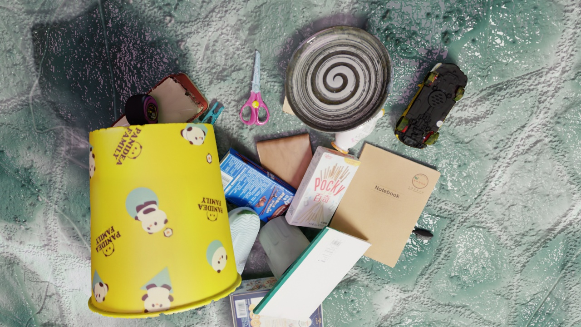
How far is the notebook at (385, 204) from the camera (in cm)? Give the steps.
Endpoints: (405, 158), (363, 255)
Physical size ≈ 19.8 cm
Size in pixels = √((405 − 363)² + (255 − 158)²) = 106 px
Focal length ≈ 420 px
Distance from the camera = focal length × physical size / size in pixels = 420 × 19.8 / 106 = 78.5 cm
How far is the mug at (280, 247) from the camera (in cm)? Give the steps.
Endpoints: (300, 230), (268, 265)
Physical size ≈ 9.2 cm
Size in pixels = √((300 − 268)² + (265 − 230)²) = 47 px
Distance from the camera = focal length × physical size / size in pixels = 420 × 9.2 / 47 = 82.2 cm
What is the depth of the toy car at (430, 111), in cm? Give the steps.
Endpoints: (454, 64), (407, 145)
Physical size ≈ 16.0 cm
Size in pixels = √((454 − 407)² + (145 − 64)²) = 94 px
Distance from the camera = focal length × physical size / size in pixels = 420 × 16.0 / 94 = 71.5 cm
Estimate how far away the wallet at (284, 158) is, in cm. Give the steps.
Endpoints: (258, 155), (312, 155)
Physical size ≈ 10.4 cm
Size in pixels = 312 − 258 = 54 px
Distance from the camera = focal length × physical size / size in pixels = 420 × 10.4 / 54 = 80.9 cm
